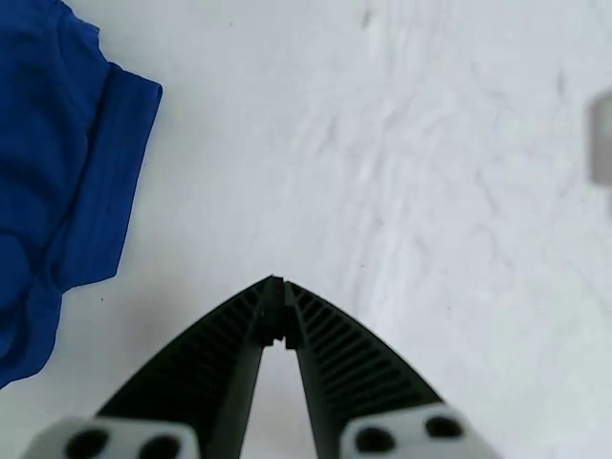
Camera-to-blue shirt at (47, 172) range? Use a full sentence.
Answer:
Relative to the camera, the blue shirt at (47, 172) sits at a depth of 20.9cm.
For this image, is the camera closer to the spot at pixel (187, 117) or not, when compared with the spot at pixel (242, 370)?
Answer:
nope
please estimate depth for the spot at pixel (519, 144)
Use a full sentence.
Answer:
The distance between the camera and the spot at pixel (519, 144) comes out to 19.4cm.
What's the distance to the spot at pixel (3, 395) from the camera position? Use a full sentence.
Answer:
The spot at pixel (3, 395) appears at a camera distance of 25.2cm.
